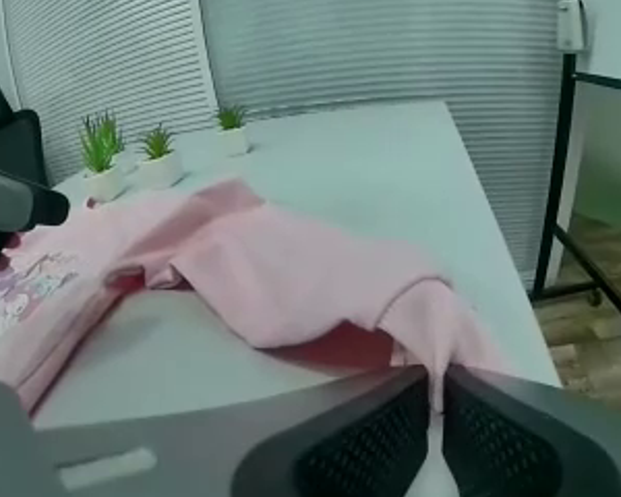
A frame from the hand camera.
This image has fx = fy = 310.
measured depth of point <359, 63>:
78.1 cm.
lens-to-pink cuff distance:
11.7 cm.
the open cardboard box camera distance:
Open cardboard box not visible.
